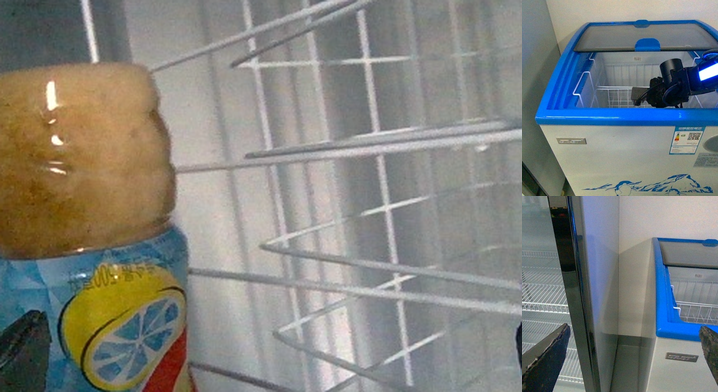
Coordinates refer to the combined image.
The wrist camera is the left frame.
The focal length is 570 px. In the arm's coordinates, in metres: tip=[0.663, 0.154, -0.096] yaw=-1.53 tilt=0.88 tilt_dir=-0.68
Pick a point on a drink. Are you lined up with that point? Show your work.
Drink: at (96, 329)
Going straight down, the gripper lands at: (114, 306)
Gap right in the picture ~ -0.003 m
Gap up in the picture ~ -0.005 m
Picture right, in the arm's axes = (cos(yaw), sin(yaw)) = (cos(-1.53), sin(-1.53)) = (0.041, -0.999)
Picture up, in the arm's axes = (-sin(yaw), cos(yaw)) = (0.999, 0.041)
Move = gap right * picture right + gap up * picture up = -0.003 * (0.041, -0.999) + (-0.005) * (0.999, 0.041) = (-0.005, 0.003) m
Goal = tip + move = (0.663, 0.154) + (-0.005, 0.003) = (0.658, 0.157) m
Distance to move = sqrt((-0.005)**2 + 0.003**2) = 0.006 m
Lined up (within 0.02 m)? 0.006 < 0.02, so yes
